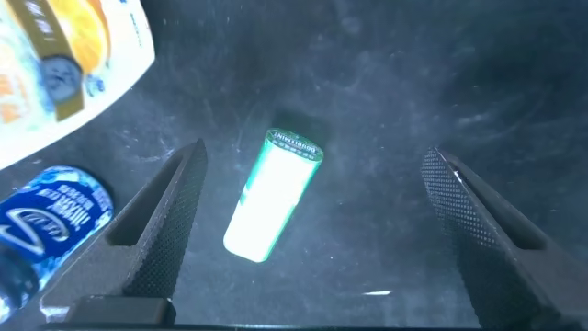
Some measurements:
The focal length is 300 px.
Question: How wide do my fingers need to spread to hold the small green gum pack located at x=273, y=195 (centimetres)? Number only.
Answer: 3.0

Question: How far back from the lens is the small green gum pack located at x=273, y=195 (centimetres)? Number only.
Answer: 15.8

